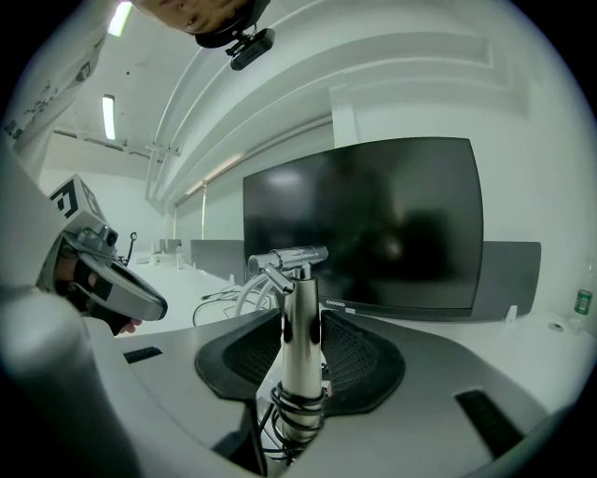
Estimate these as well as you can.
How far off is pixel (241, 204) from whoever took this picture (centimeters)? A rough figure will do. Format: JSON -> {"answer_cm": 112}
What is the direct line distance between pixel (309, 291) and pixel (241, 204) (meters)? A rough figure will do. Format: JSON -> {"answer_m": 1.18}
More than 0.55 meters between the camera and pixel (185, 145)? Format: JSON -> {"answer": true}
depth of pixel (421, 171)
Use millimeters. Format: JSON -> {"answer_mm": 199}
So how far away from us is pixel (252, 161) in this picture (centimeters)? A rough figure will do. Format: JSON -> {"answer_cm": 106}
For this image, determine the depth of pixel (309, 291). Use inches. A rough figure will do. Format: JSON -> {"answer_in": 4}
